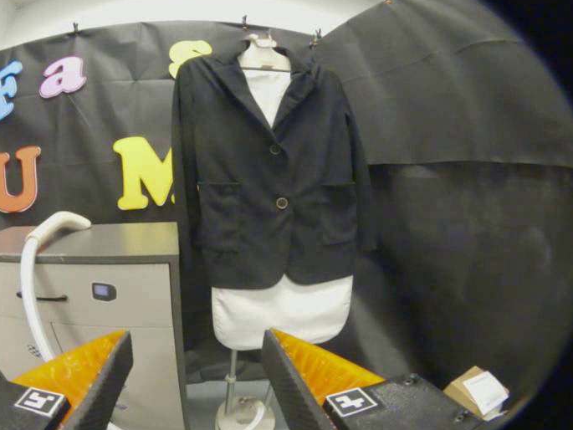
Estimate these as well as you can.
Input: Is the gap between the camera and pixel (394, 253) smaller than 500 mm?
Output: nope
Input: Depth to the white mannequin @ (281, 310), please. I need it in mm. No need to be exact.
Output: 547
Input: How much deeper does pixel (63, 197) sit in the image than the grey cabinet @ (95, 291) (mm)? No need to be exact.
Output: 386
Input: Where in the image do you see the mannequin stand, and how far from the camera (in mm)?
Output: (239, 420), 769 mm
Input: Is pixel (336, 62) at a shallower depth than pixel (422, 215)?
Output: nope
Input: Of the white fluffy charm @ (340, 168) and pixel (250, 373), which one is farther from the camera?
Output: not visible
